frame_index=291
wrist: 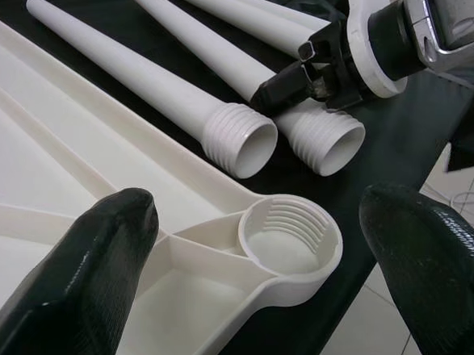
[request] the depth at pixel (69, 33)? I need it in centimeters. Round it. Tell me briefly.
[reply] About 35 centimetres.
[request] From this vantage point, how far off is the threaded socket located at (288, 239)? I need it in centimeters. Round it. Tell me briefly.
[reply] The camera is 20 centimetres from the threaded socket located at (288, 239).
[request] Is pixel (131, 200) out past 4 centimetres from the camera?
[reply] Yep
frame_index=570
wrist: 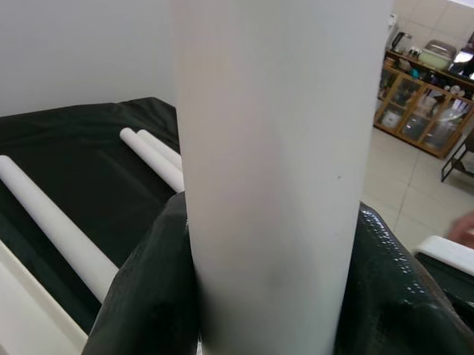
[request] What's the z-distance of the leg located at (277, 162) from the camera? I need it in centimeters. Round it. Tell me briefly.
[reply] Somewhere near 5 centimetres.
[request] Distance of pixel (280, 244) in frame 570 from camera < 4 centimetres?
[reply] Nope
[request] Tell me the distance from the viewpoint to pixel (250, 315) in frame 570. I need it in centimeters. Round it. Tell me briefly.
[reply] 6 centimetres from the camera.
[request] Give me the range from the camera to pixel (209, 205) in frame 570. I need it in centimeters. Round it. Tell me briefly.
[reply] Close to 6 centimetres.
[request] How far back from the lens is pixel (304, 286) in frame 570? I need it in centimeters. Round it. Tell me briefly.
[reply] Depth: 6 centimetres.
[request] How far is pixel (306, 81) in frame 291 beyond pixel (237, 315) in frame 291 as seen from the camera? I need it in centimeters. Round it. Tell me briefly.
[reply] Something like 7 centimetres.
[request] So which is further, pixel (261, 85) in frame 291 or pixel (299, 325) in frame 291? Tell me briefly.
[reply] It's pixel (261, 85) in frame 291.
